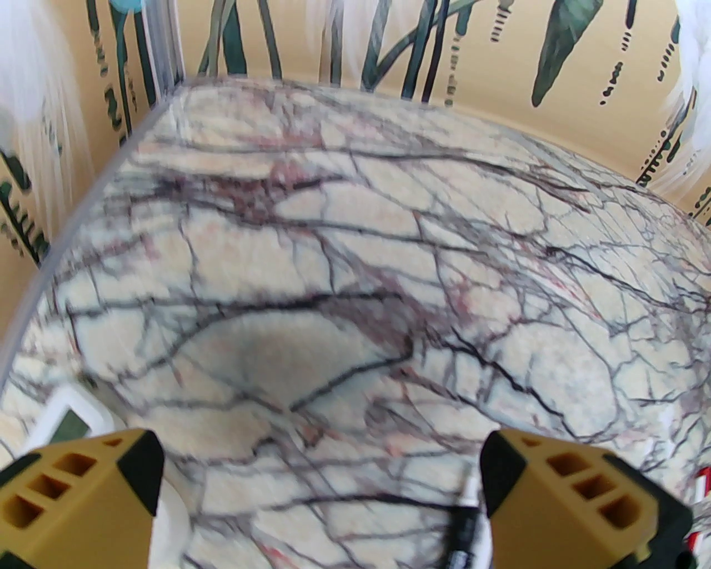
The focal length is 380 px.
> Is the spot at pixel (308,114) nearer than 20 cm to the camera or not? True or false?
false
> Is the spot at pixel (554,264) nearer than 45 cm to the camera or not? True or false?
true
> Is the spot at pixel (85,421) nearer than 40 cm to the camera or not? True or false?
true
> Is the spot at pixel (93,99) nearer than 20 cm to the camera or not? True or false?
false
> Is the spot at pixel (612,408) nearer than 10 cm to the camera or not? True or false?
false
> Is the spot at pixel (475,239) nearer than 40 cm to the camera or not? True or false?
true
